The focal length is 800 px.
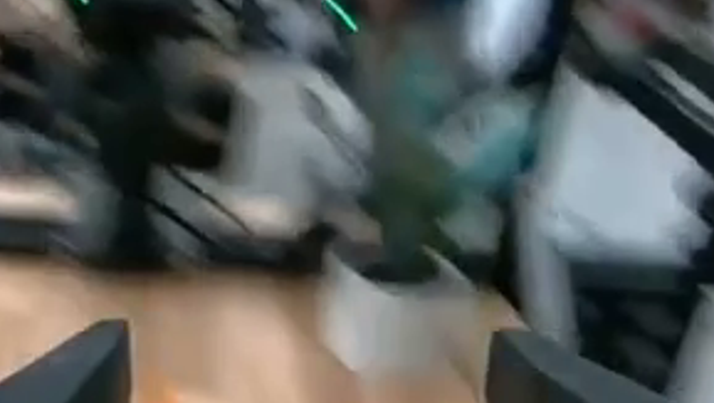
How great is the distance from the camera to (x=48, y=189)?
2.705ft

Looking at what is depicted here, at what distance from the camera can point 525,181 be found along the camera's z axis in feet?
2.51

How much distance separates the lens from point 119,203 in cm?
70.6

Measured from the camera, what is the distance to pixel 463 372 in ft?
2.15

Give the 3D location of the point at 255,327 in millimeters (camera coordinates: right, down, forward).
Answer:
(-86, 105, 661)

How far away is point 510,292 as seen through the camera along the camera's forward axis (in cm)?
79.4

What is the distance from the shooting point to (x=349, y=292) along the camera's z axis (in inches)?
24.31

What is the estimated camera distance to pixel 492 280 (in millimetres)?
805

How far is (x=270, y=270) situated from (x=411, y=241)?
8.13 inches

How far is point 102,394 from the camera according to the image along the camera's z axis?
0.300 feet

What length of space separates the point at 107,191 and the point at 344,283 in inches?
9.62

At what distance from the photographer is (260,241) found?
0.76 m

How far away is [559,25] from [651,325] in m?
0.35

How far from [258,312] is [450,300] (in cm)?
16.9

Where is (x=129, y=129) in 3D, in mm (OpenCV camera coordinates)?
(-153, -48, 522)

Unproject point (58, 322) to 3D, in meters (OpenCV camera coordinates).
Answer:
(-0.241, 0.097, 0.615)
